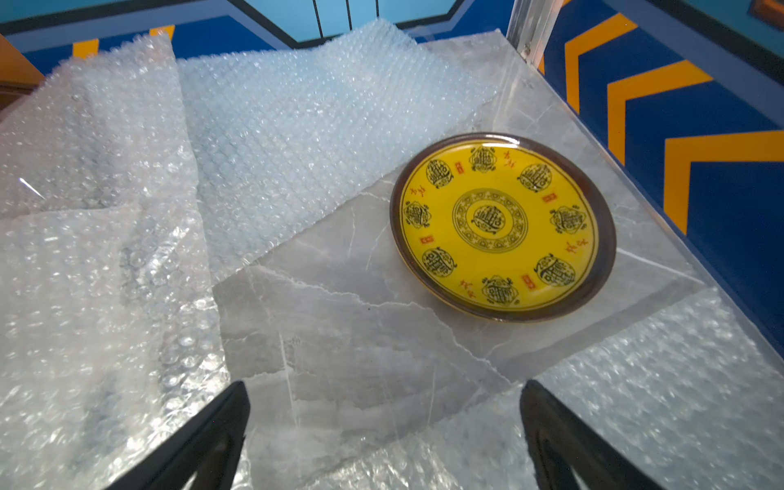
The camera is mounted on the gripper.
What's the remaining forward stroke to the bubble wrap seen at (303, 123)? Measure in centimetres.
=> approximately 20.2 cm
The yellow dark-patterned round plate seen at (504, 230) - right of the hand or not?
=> yes
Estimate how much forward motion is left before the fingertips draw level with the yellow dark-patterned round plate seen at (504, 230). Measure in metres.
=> approximately 0.126 m
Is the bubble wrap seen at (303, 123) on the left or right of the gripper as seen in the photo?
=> left
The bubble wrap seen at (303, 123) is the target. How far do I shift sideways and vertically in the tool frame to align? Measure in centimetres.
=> 7.5 cm left / 6.5 cm up
